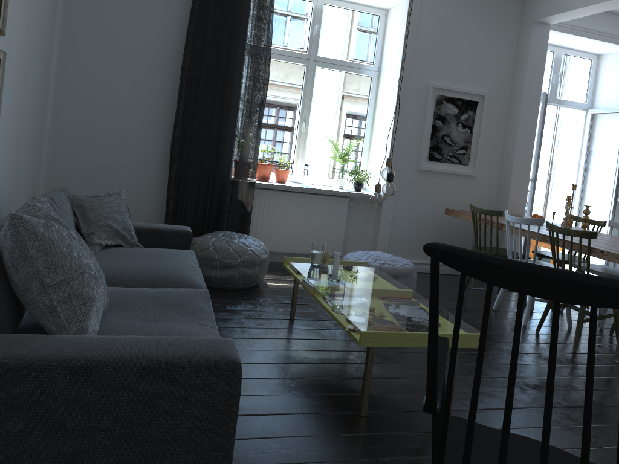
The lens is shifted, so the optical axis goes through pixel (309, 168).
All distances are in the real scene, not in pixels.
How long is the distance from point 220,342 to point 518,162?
15.3 ft

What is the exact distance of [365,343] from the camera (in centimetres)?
225

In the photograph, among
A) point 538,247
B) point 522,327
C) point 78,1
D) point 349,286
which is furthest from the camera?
point 538,247

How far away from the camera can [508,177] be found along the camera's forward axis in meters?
5.65

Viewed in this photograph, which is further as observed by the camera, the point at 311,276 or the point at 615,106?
the point at 311,276

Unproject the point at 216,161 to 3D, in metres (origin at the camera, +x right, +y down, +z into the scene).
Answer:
(-0.83, -0.06, 4.78)

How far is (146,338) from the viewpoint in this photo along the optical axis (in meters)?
1.65

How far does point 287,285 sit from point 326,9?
2.93 meters

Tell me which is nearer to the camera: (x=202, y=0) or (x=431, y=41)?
(x=202, y=0)

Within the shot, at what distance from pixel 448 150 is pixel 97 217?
365 centimetres

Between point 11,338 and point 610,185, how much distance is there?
15.8 metres

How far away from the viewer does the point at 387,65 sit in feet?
18.5

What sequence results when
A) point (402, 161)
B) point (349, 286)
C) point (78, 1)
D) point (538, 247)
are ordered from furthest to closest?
point (538, 247)
point (349, 286)
point (402, 161)
point (78, 1)

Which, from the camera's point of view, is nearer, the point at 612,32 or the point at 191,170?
the point at 191,170

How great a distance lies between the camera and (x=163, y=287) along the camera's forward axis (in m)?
2.67

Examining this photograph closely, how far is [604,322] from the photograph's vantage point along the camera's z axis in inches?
167

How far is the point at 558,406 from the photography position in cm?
269

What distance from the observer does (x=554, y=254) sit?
12.7 ft

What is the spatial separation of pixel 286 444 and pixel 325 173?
12.6 ft

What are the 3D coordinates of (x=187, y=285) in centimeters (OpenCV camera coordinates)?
(-63, 60, 272)

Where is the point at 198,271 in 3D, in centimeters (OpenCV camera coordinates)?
(-64, 59, 306)

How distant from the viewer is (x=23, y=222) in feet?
5.26

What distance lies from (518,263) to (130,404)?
1.18 m
